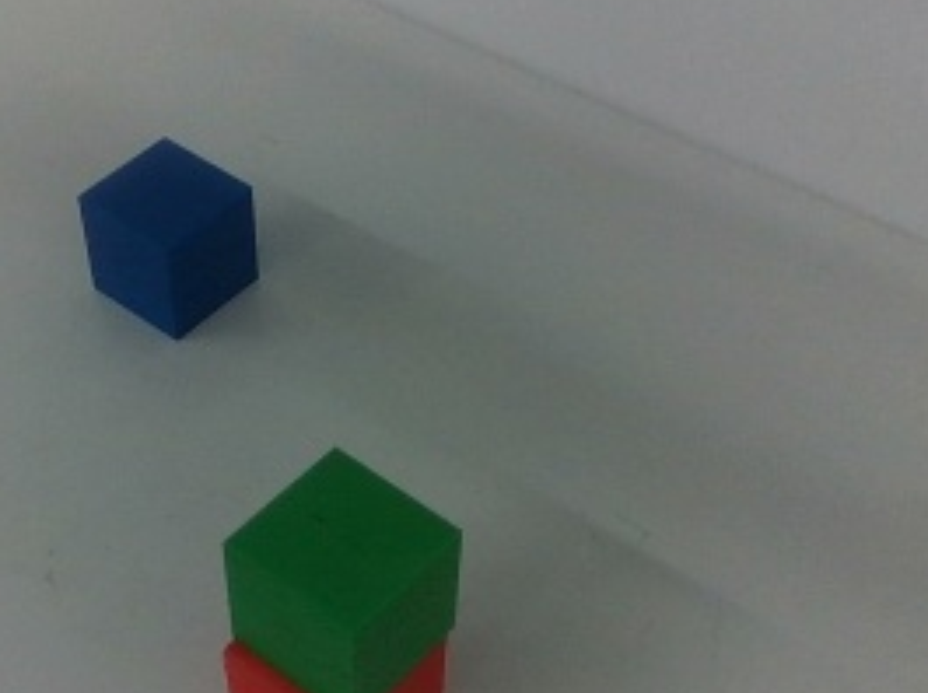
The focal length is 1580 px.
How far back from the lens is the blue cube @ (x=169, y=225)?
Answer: 0.617m
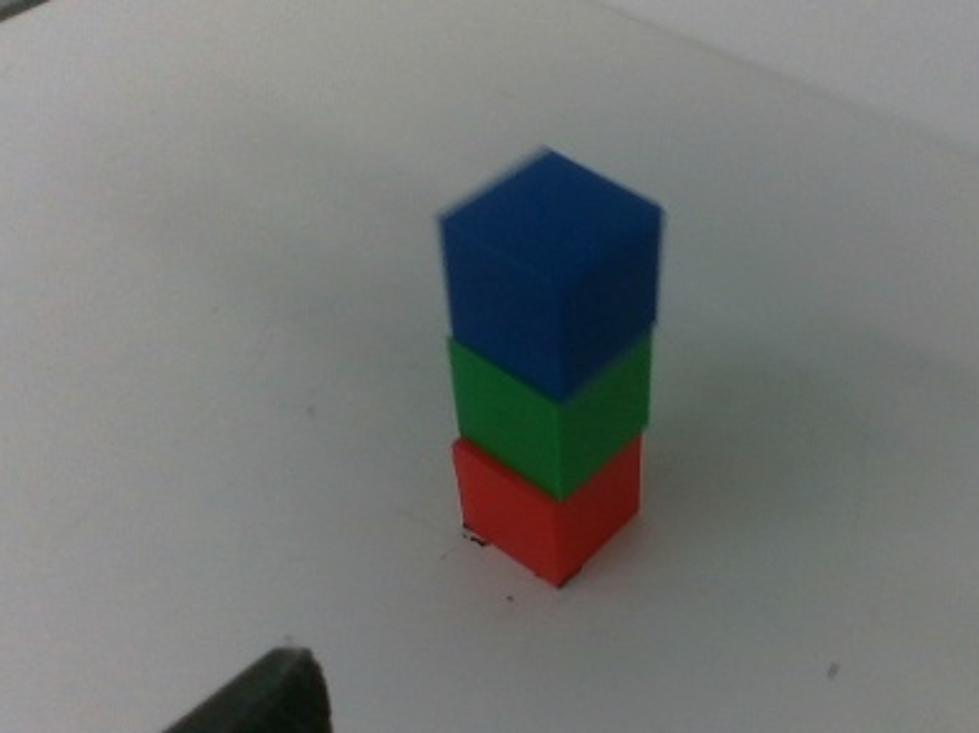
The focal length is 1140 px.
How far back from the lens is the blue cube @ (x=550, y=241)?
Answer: 0.335m
